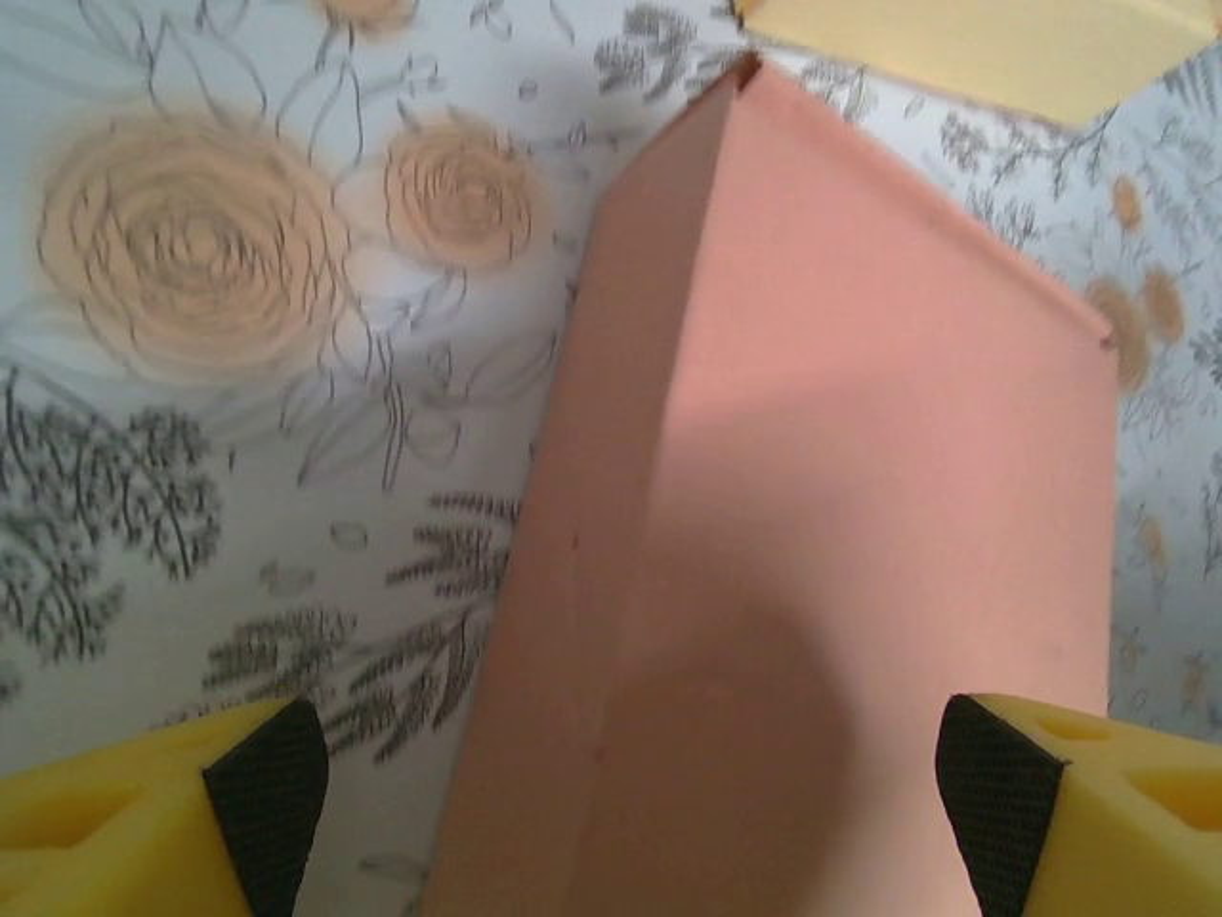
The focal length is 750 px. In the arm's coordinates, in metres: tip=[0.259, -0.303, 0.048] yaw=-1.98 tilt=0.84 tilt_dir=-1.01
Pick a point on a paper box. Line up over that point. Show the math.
Paper box: pixel (816, 516)
Spot straight below the gripper: (631, 732)
Gap right in the picture: about 0.023 m
Gap up in the picture: about 0.027 m
Picture right, in the arm's axes = (cos(yaw), sin(yaw)) = (cos(-1.98), sin(-1.98)) = (-0.398, -0.917)
Picture up, in the arm's axes = (-sin(yaw), cos(yaw)) = (0.917, -0.398)
Move = gap right * picture right + gap up * picture up = 0.023 * (-0.398, -0.917) + 0.027 * (0.917, -0.398) = (0.016, -0.032) m
New position = tip + move = (0.259, -0.303) + (0.016, -0.032) = (0.275, -0.335) m
Length of the move = sqrt(0.016^2 + (-0.032)^2) = 0.036 m
Lined up to begin with (within 0.02 m)? 0.036 >= 0.02, so no
